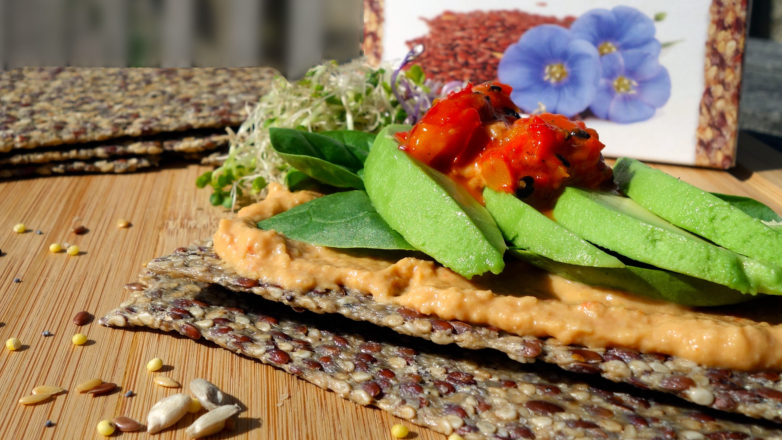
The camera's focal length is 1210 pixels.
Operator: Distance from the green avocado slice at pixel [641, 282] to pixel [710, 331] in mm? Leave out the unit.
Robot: 17
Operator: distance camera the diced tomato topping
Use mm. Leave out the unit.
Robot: 264
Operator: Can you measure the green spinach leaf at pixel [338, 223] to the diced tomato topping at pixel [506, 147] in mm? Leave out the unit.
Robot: 41
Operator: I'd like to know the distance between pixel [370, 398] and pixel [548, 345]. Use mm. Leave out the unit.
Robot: 37
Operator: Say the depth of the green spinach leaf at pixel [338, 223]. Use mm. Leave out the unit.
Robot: 272
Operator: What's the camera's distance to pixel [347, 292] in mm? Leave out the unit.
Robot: 260
